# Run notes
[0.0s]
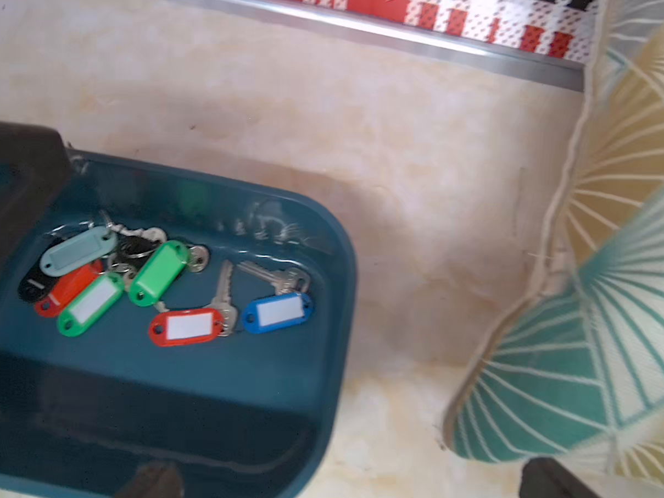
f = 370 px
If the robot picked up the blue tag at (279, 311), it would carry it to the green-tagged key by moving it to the left in the frame.
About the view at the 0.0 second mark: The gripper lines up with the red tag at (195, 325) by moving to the left.
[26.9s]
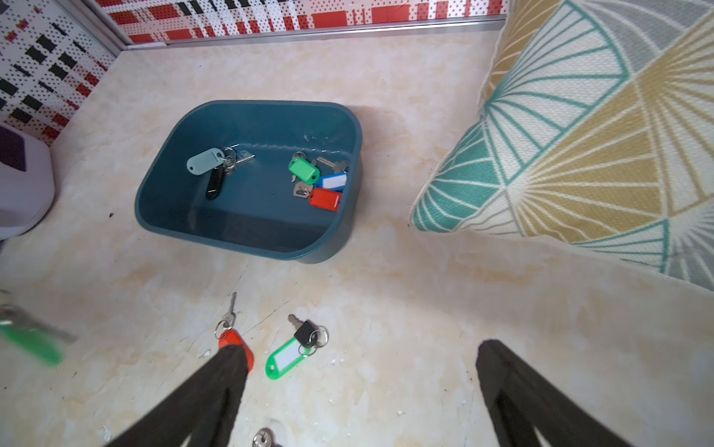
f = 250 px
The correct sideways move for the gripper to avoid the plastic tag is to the right.
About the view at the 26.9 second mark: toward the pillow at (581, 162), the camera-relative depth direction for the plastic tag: closer
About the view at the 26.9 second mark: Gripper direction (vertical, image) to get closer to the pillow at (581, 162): up.
